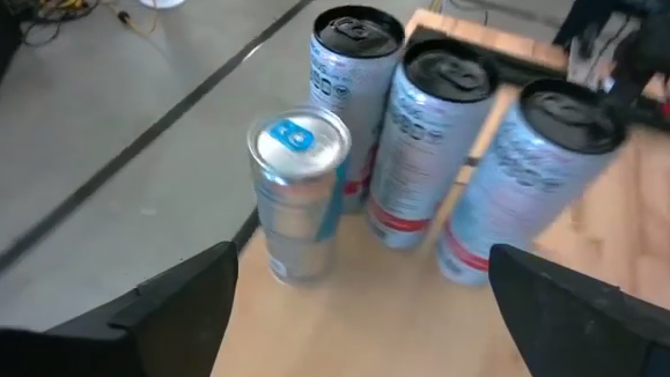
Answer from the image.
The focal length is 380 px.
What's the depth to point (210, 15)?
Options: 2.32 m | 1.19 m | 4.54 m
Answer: 2.32 m
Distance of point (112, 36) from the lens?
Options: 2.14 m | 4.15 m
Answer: 2.14 m
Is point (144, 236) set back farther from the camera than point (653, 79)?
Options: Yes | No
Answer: Yes
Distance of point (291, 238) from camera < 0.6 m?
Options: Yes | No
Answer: Yes
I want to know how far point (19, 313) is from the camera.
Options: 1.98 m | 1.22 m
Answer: 1.22 m
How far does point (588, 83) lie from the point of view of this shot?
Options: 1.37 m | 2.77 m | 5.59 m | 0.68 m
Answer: 0.68 m
